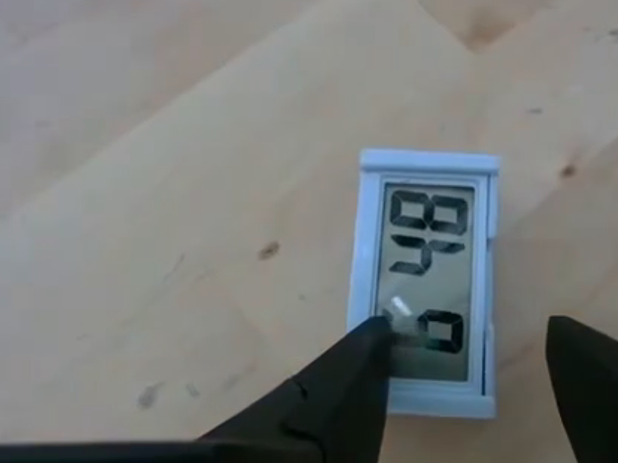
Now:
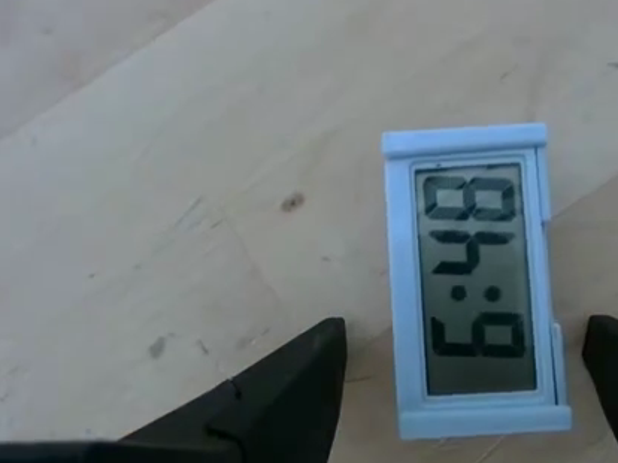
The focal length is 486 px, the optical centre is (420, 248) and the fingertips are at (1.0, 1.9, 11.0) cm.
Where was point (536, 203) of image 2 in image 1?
[484, 221]
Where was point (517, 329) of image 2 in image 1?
[457, 327]
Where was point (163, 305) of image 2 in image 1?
[153, 357]
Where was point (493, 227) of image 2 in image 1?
[446, 238]
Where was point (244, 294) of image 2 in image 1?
[229, 337]
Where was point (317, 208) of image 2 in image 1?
[291, 253]
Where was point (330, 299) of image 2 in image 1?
[308, 332]
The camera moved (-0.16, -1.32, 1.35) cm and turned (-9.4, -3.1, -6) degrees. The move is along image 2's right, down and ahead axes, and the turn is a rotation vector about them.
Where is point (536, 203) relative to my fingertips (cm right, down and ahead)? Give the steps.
In image 1: (484, 221)
Lens distortion: small
Corrected for the turn = (484, 221) rotated by (9.4, 3.1, 6) degrees = (520, 148)
Disparity in y = 148 - 203 = -55 px
Pixels from centre = 148 - 248 = -100 px
Depth = (focal length · move down - pixels from centre · move ahead) / disparity = (486 · (-1.32) - (-100) · 1.35) / (-55) = (-641.52 - (-135)) / (-55) = -506.52 / (-55) = 9.2 cm
Right of the camera = (x - centre x) · depth / focal length = (536 - 420) · 9.2 / 486 = 2.2 cm
Down from the camera = (y - centre y) · depth / focal length = (203 - 248) · 9.2 / 486 = -0.9 cm
From the fingertips = (right, down, depth) - fingertips = (2.2, -0.9, 9.2) - (1.0, 1.9, 11.0) = (1.2, -2.8, -1.8) cm
Between the fingers? no
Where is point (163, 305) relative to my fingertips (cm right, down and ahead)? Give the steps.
In image 1: (153, 357)
Lens distortion: small
Corrected for the turn = (153, 357) rotated by (9.4, 3.1, 6) degrees = (185, 248)
Disparity in y = 248 - 305 = -57 px
Pixels from centre = 248 - 248 = 0 px
Depth = (focal length · move down - pixels from centre · move ahead) / disparity = (486 · (-1.32) - 0 · 1.35) / (-57) = (-641.52 - 0) / (-57) = -641.52 / (-57) = 11.3 cm
Right of the camera = (x - centre x) · depth / focal length = (163 - 420) · 11.3 / 486 = -6.0 cm
Down from the camera = (y - centre y) · depth / focal length = (305 - 248) · 11.3 / 486 = 1.3 cm
From the fingertips = (right, down, depth) - fingertips = (-6.0, 1.3, 11.3) - (1.0, 1.9, 11.0) = (-7.0, -0.6, 0.3) cm
Between the fingers? no
